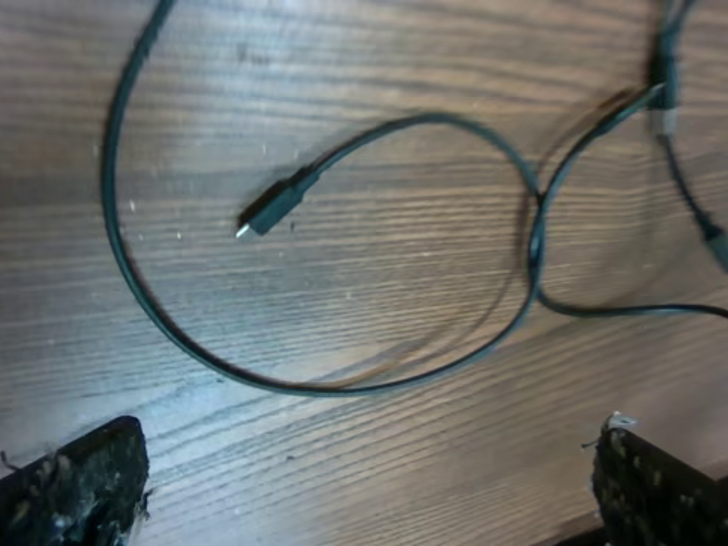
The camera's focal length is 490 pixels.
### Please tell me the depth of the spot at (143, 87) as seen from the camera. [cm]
Depth: 17.4 cm.

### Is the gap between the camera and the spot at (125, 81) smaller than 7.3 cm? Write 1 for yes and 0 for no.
0

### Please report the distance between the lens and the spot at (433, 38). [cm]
Its depth is about 20.3 cm.

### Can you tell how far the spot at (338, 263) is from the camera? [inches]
The depth is 8.8 in.

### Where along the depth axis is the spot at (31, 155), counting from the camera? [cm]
It's about 16.9 cm away.

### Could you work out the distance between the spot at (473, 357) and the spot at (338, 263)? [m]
Straight line: 0.093 m.

